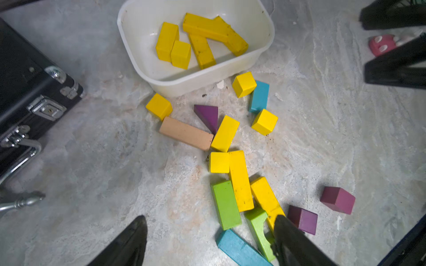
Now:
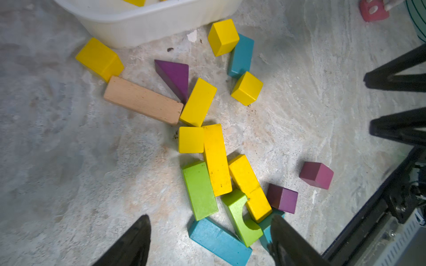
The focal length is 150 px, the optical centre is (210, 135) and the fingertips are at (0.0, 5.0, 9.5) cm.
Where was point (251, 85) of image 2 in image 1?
[267, 119]
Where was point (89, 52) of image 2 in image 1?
[153, 103]
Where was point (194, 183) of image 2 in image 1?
[221, 198]
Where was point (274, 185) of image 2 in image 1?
[294, 206]
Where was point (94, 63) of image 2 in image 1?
[156, 109]
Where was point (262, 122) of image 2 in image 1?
[280, 149]
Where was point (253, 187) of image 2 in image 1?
[273, 206]
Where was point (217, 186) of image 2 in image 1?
[241, 203]
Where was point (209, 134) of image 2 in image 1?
[233, 158]
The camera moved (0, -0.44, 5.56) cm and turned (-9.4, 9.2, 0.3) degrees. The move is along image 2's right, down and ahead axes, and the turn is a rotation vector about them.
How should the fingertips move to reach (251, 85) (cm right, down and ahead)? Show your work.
Match in image 1: (267, 119)
Lens distortion: small, but non-square pixels can throw off triangulation
Depth ≈ 20.8 cm
Right of the camera ≈ 5.7 cm
Down from the camera ≈ -6.5 cm
Offset = (right, down, depth) − fingertips = (5.7, -6.5, 20.8) − (0.0, 5.0, 9.5) = (5.7, -11.5, 11.3) cm
Between the fingers? no
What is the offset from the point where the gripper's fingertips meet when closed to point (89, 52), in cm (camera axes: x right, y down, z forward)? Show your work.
Match in image 1: (153, 103)
Lens distortion: small
With the camera's turn undone = (153, 103) rotated by (9.4, -9.2, -0.3) degrees = (119, 73)
Disparity in x = 119 − 89 = 30 px
Pixels from centre = 119 − 210 = -91 px
Depth = (focal length × move right − pixels from centre × move ahead) ÷ disparity = (150 × 0 − (-91) × 5.56) ÷ 30 = (0 − (-505.96)) ÷ 30 = 505.96 ÷ 30 = 16.9 cm
Right of the camera ≈ -13.7 cm
Down from the camera ≈ -8.8 cm
Offset = (right, down, depth) − fingertips = (-13.7, -8.8, 16.9) − (0.0, 5.0, 9.5) = (-13.7, -13.8, 7.4) cm
Between the fingers? no
